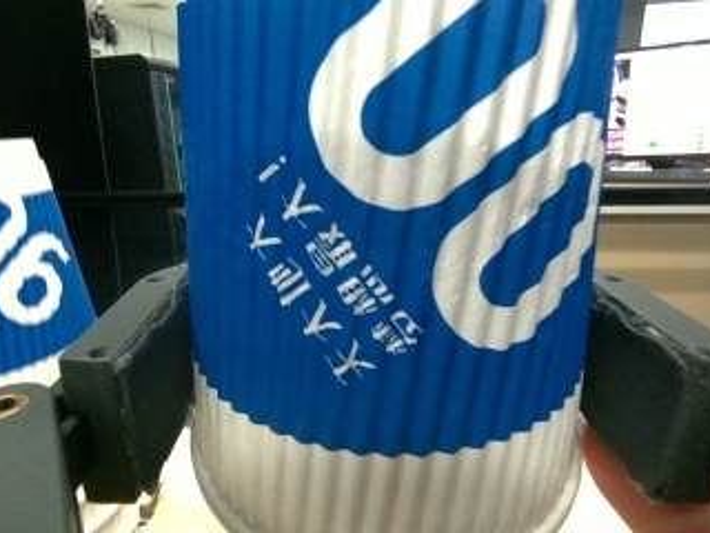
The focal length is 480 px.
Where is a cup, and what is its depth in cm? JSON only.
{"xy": [391, 256], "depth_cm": 5.7}
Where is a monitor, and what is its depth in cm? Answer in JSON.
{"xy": [706, 101], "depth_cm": 150.0}
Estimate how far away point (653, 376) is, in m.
0.07
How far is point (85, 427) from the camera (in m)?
0.07
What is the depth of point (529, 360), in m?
0.06
